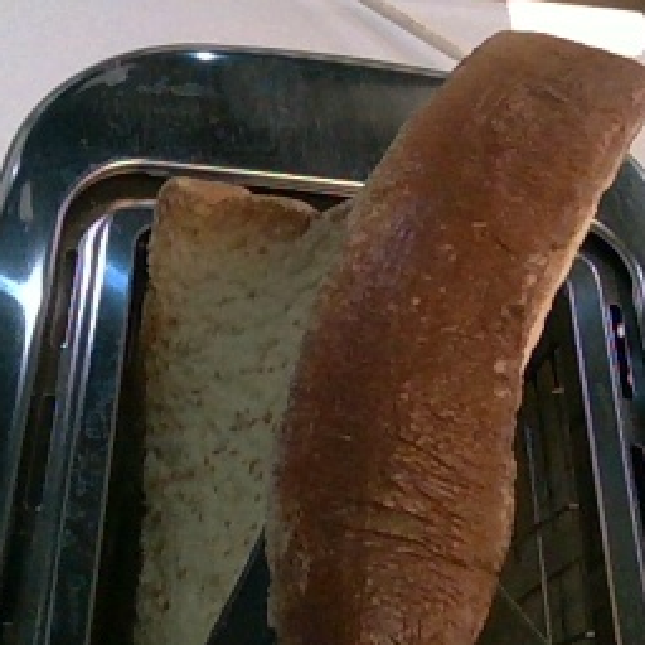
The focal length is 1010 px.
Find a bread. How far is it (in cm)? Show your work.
Position in the image: (467, 222)
Edges: (286, 411), (510, 481)
Apparent size = √((510 − 286)² + (481 − 411)²) = 235 px
True size ≈ 1.8 cm
Depth = focal length × true size ÷ apparent size = 1010 × 1.8 ÷ 235 = 7.7 cm
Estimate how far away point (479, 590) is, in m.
0.073
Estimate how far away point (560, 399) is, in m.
0.206
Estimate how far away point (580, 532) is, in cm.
19.0
